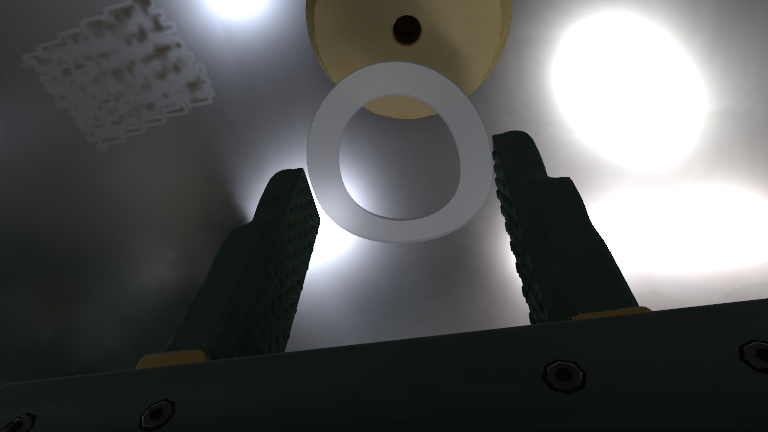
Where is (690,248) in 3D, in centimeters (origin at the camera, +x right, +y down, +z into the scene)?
(13.4, 1.4, 22.2)

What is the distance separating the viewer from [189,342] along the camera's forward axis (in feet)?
0.310

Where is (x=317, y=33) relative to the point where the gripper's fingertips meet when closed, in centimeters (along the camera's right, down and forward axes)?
(-2.6, -4.8, 1.1)

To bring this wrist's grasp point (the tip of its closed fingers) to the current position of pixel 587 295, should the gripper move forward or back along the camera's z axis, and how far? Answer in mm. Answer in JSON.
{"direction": "back", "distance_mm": 69}

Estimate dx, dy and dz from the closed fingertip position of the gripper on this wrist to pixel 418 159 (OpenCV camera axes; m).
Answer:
(0.009, -0.012, 0.053)

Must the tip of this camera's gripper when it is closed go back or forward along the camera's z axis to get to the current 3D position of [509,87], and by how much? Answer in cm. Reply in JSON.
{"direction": "forward", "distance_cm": 3.5}

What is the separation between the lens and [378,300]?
0.815ft

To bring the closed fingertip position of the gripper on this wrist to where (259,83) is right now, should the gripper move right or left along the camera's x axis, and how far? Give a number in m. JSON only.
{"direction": "left", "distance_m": 0.052}

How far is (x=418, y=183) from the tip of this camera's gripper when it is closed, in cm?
6.0

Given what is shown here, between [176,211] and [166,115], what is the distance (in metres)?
0.046

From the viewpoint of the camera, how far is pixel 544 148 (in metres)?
0.199

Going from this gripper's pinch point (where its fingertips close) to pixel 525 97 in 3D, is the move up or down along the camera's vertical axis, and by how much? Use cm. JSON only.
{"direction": "up", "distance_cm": 3.3}

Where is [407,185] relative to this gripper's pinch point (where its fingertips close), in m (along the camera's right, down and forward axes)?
(0.005, -0.002, 0.060)

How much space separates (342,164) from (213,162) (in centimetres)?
5.4

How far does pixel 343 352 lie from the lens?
0.067 meters

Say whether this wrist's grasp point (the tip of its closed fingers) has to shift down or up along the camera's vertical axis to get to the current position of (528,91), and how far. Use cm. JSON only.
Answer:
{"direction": "up", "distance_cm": 3.5}

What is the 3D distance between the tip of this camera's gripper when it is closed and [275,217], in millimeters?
42

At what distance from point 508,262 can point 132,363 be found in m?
0.214

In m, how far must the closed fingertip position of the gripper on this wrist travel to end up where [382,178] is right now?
0.059

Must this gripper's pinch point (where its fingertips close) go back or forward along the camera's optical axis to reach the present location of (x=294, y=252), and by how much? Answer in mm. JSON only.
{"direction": "back", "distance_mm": 21}
